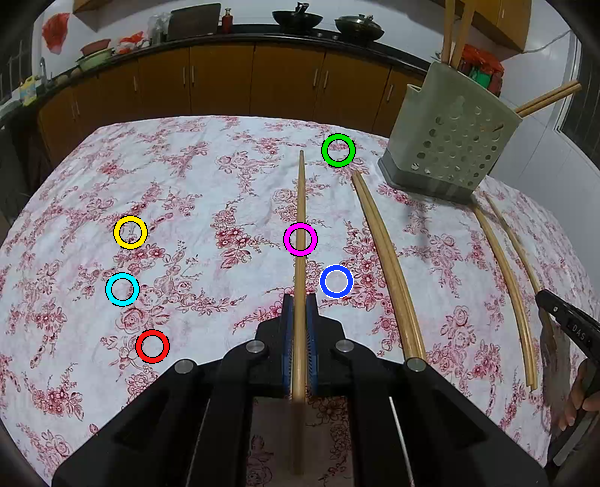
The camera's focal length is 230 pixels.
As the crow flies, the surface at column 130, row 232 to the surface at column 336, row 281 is 0.157 m.
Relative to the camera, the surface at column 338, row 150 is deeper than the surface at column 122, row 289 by 0.147 m.
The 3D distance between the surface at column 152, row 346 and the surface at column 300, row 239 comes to 0.117 m.
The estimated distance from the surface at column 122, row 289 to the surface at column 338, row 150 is 0.262 m.
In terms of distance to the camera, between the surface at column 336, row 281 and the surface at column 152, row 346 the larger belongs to the surface at column 336, row 281.
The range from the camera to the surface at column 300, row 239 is 0.158 m.
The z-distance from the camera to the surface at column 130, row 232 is 0.144 m.
